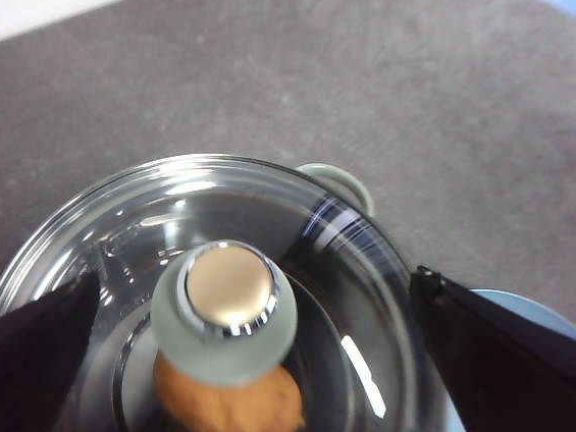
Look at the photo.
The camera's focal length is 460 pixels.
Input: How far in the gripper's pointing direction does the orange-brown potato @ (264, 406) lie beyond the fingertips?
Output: 3.5 inches
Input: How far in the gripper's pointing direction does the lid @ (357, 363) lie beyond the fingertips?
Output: 5.5 inches
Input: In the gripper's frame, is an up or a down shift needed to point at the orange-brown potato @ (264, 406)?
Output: down
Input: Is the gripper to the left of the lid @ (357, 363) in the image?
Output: yep
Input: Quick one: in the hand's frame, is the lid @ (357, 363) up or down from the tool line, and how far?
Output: down 5.8 inches
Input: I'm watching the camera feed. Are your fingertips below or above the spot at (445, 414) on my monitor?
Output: above
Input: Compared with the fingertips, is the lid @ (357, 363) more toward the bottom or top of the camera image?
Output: bottom
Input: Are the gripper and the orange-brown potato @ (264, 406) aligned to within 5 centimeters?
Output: nope
